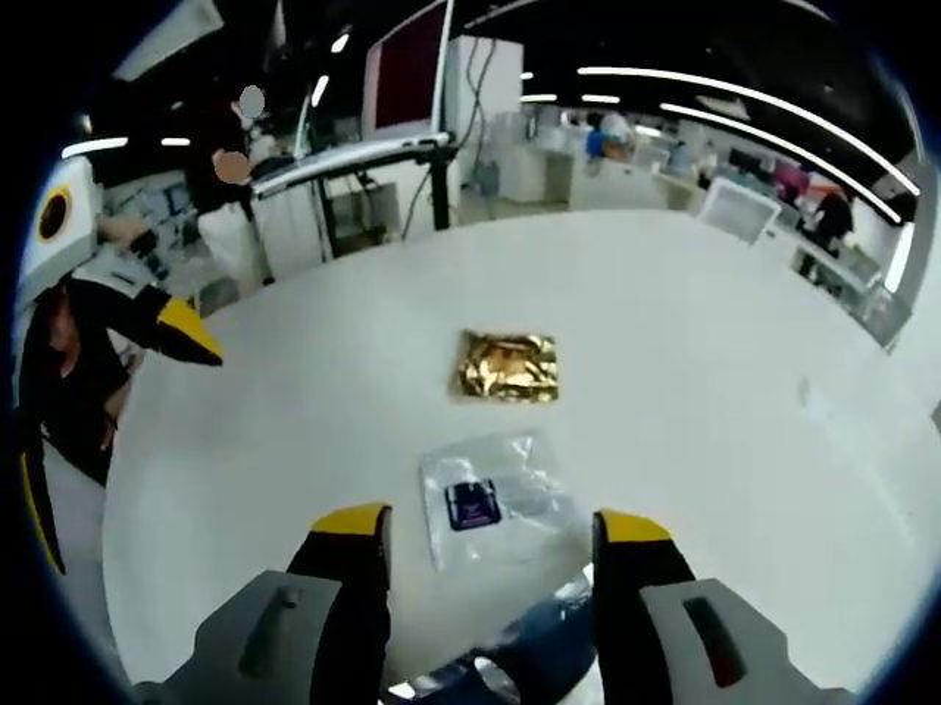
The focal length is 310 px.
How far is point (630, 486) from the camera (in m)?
0.134
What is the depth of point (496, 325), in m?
0.230
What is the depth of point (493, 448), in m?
0.152
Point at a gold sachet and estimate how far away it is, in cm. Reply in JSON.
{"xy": [507, 364], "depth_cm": 19.5}
